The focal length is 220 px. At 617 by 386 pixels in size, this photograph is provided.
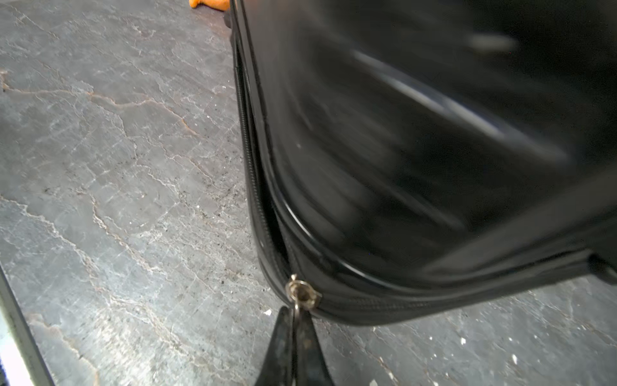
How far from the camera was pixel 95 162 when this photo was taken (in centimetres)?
21.8

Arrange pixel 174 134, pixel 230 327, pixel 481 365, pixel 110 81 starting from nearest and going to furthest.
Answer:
pixel 230 327 < pixel 481 365 < pixel 174 134 < pixel 110 81

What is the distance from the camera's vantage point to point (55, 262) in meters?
0.17

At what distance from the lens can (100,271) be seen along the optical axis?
0.17 metres

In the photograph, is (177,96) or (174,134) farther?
(177,96)

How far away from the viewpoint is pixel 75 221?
0.19 m

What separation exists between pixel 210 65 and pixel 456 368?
1.425ft

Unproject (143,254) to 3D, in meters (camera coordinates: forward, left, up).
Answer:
(0.186, 0.134, -0.049)

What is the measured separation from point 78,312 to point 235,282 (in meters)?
0.11

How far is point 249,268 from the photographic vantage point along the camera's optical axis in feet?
0.64

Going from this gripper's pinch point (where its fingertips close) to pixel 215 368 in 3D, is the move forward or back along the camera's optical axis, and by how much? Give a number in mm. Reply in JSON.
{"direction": "forward", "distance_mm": 63}

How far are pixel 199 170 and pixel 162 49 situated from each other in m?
0.21

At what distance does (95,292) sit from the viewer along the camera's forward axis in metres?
0.17

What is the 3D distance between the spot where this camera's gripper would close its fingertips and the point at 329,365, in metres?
0.11

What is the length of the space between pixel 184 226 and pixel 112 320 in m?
0.08

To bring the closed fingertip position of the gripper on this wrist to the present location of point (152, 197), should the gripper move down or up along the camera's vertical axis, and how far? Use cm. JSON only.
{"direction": "up", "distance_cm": 4.7}

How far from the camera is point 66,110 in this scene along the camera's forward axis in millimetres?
241

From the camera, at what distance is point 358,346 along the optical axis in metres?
0.18

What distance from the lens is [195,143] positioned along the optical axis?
0.25 metres

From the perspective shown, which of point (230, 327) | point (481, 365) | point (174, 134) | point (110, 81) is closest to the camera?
point (230, 327)

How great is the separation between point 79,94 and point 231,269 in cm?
27.1

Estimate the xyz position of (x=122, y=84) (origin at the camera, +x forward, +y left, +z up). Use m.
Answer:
(0.272, 0.223, 0.127)

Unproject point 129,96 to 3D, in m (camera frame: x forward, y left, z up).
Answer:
(0.266, 0.209, 0.111)

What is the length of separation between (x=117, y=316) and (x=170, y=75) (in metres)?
0.27

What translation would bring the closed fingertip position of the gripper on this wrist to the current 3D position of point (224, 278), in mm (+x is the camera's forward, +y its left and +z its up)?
(93, 65, -19)

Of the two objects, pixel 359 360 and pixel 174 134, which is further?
pixel 174 134

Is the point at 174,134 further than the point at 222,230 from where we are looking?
Yes
